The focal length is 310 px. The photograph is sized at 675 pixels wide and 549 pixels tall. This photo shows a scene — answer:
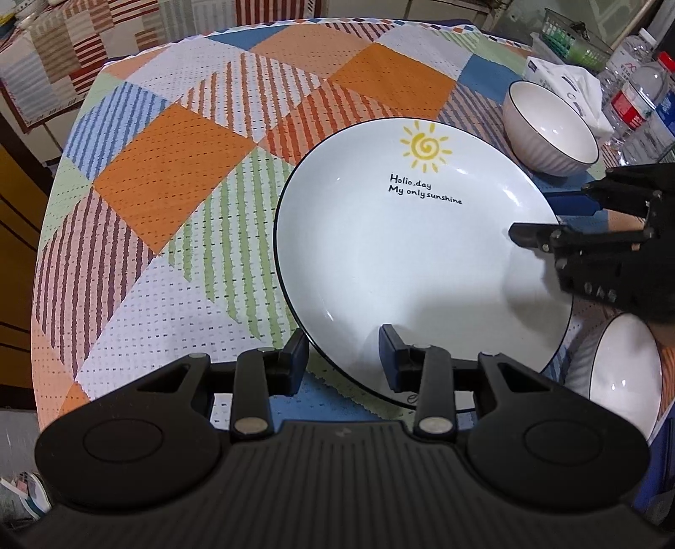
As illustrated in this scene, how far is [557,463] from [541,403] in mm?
21

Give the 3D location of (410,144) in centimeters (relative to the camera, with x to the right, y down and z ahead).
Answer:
(5.2, -8.7, 22.3)

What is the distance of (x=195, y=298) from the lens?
19.9 cm

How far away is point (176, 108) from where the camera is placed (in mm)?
269

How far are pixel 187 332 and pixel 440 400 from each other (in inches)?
6.90

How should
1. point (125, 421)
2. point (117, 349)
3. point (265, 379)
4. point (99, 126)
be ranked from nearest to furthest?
point (125, 421) → point (265, 379) → point (117, 349) → point (99, 126)

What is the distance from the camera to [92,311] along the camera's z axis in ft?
0.600

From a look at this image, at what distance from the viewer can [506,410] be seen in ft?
0.200

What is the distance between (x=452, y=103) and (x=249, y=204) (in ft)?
0.834

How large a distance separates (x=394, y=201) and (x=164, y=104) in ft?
0.873

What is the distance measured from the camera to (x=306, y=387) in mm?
186

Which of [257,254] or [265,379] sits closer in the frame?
[265,379]

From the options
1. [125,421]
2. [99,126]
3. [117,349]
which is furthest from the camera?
[99,126]

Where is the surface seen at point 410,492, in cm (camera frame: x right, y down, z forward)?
(1.2, 3.9, 4.2)

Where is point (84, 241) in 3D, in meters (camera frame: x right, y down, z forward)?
(-0.219, -0.016, 0.203)

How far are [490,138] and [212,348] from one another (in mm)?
329

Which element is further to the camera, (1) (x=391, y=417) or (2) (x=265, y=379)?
(1) (x=391, y=417)

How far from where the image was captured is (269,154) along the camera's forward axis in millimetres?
253

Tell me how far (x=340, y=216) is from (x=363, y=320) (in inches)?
2.60

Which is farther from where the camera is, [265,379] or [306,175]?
[306,175]

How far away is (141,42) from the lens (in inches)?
29.76

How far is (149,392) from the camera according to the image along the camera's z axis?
6.5 centimetres

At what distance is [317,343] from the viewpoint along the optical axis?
0.144 m
